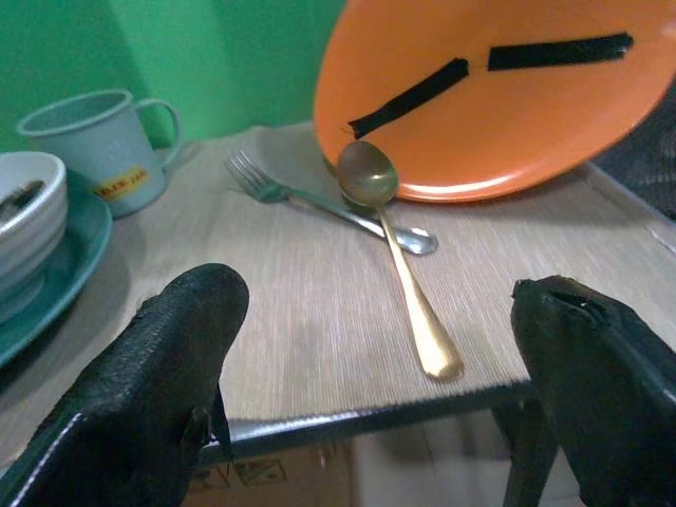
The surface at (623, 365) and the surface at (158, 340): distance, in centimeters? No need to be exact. The distance from the surface at (623, 365) to the surface at (158, 340) is 7 centimeters.
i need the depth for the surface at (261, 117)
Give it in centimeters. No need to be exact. The camera is separated from the surface at (261, 117) by 43 centimeters.
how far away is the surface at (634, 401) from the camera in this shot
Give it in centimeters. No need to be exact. From the lens, the surface at (634, 401) is about 6 centimeters away.
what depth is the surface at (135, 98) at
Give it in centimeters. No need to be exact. Looking through the camera, the surface at (135, 98) is about 40 centimeters away.
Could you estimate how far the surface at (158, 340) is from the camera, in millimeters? Relative to the camera, the surface at (158, 340) sits at a depth of 67 millimeters.
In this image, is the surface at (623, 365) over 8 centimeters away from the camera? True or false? false
